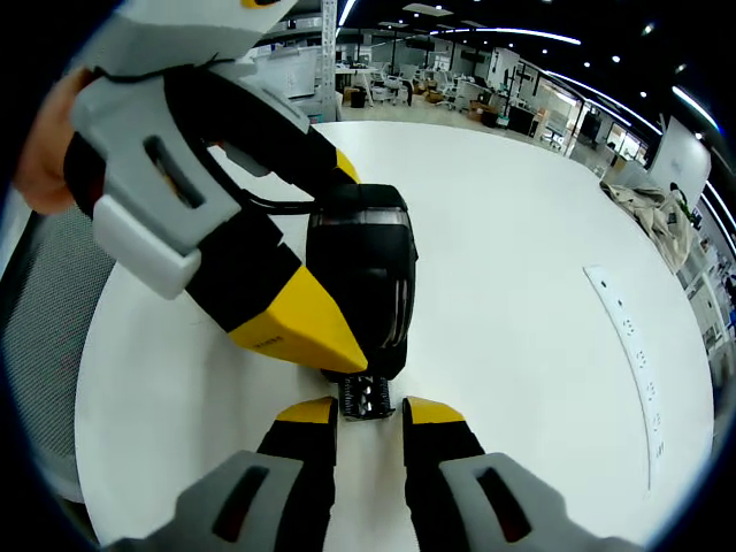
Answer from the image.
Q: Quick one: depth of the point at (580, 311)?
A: Approximately 16.6 cm.
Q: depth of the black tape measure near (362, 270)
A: Approximately 7.8 cm.
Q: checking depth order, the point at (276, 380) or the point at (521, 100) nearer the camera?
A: The point at (276, 380).
